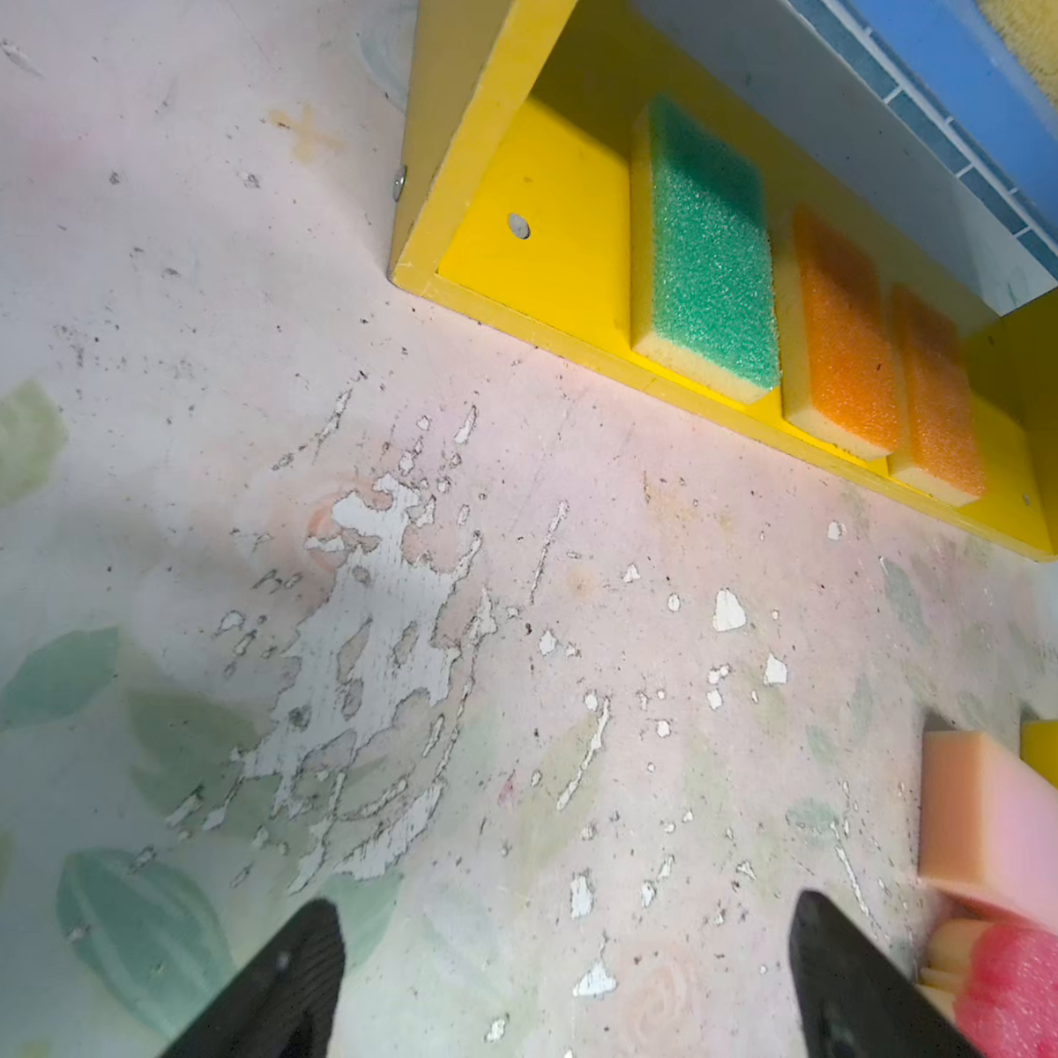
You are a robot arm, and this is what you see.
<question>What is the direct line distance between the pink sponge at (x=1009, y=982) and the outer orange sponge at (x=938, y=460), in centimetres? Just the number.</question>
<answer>23.7</answer>
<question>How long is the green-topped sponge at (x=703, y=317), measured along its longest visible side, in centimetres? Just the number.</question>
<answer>11.6</answer>
